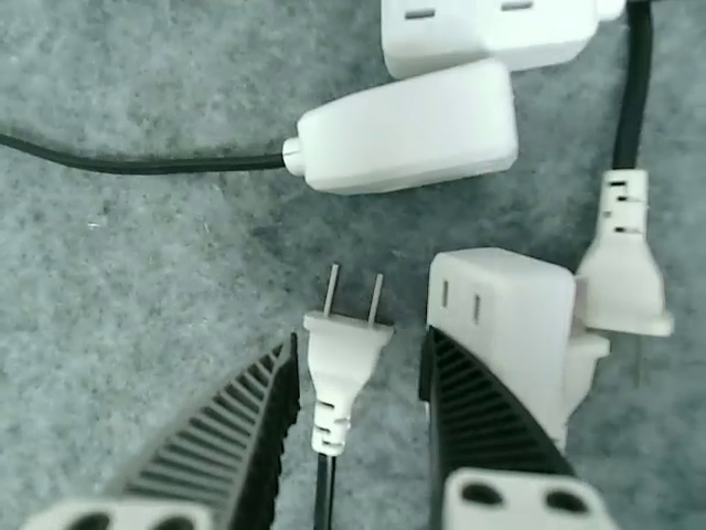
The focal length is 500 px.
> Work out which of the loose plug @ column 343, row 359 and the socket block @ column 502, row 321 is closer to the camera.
The socket block.
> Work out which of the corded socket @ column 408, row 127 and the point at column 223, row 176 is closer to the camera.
The corded socket @ column 408, row 127.
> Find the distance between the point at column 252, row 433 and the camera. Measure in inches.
About 4 in.
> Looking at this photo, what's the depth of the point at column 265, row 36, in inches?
About 6 in.
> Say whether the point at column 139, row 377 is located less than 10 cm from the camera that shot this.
No.
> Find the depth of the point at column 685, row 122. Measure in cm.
About 13 cm.
